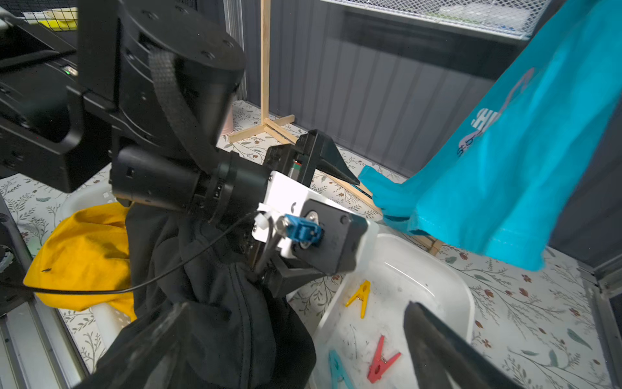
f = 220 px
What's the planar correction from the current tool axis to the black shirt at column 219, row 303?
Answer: left: 7.8 centimeters, then down: 9.0 centimeters
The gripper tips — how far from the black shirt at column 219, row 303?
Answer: 14.1 centimeters
